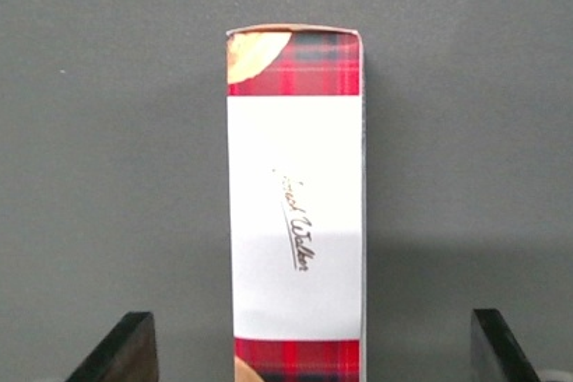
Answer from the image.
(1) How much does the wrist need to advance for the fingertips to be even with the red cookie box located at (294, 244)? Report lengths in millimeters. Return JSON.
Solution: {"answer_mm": 8}
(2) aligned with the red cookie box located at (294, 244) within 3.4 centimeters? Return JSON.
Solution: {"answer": true}
